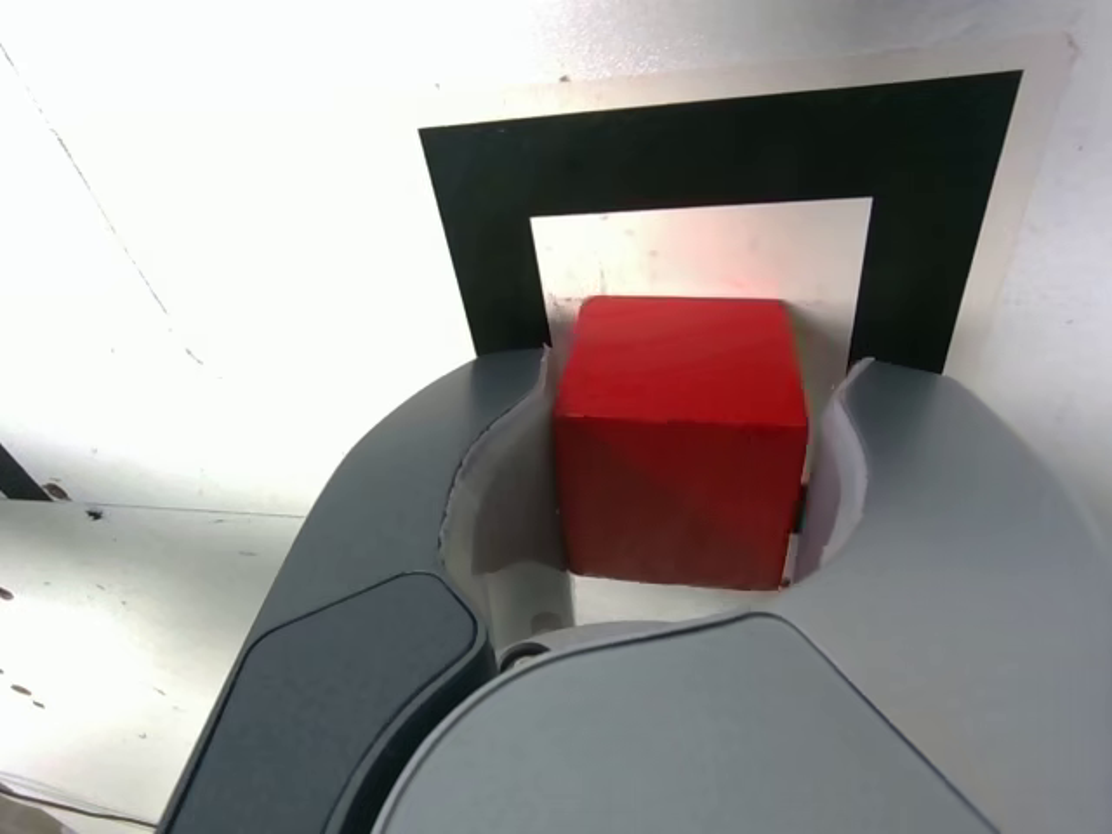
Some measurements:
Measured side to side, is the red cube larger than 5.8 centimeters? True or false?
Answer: False
